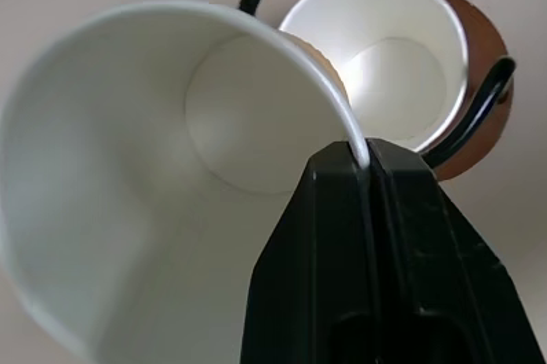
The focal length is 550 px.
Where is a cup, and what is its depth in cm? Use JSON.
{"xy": [151, 142], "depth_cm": 14.2}
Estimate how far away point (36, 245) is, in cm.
10.0
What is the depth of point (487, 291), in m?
0.062
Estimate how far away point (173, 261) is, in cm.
12.8
